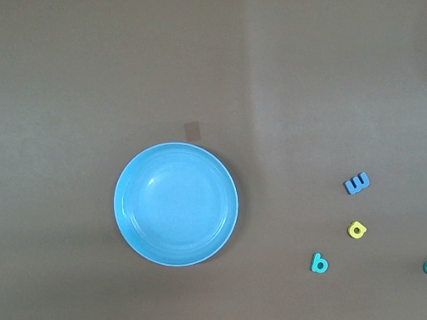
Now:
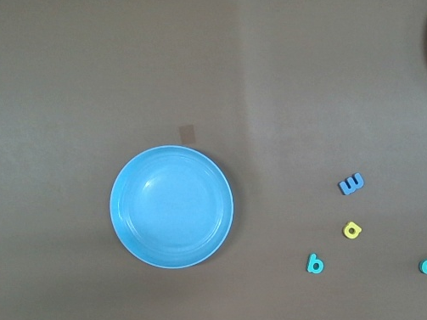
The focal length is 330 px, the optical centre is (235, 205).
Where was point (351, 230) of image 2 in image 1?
[356, 230]
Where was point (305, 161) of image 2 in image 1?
[310, 160]
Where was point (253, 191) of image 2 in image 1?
[258, 189]
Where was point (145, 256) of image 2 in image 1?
[149, 254]
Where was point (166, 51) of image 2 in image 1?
[172, 47]
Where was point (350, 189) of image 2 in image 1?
[355, 189]
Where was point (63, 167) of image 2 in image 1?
[67, 163]
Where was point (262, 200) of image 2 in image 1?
[267, 199]
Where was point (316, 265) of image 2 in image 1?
[320, 264]
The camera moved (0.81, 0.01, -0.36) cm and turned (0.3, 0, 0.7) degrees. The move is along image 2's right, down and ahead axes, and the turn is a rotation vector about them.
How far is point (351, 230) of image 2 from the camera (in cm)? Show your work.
Match in image 1: (356, 230)
Lens distortion: small
Without the rotation = (356, 230) rotated by (-0.3, 0, -0.7) degrees = (356, 230)
Shift in x = 356 - 351 = 5 px, too small to triangulate
Depth by eye ≈ 54.9 cm
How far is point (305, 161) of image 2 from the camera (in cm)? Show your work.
Match in image 1: (310, 160)
Lens distortion: small
Without the rotation = (310, 160) rotated by (-0.3, 0, -0.7) degrees = (309, 161)
Shift in x = 309 - 305 = 4 px, too small to triangulate
Depth by eye ≈ 54.0 cm
